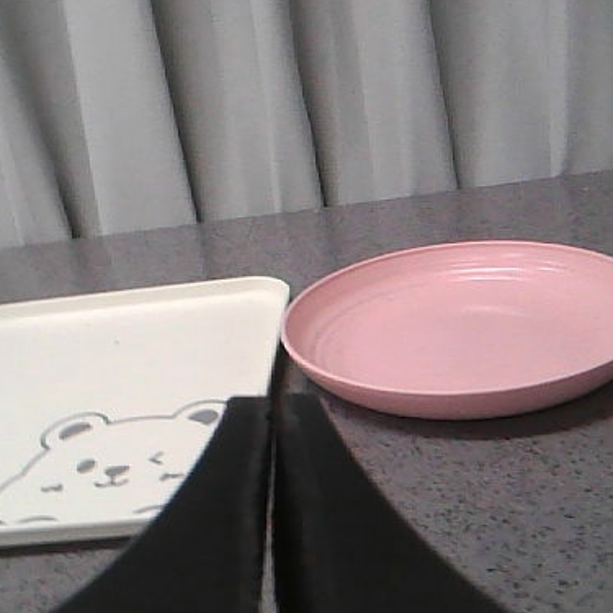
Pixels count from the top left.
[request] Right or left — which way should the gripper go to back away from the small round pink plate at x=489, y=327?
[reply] Left
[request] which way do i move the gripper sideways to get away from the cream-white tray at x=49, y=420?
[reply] Right
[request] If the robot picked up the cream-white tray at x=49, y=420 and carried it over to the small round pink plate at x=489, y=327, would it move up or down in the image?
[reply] Up
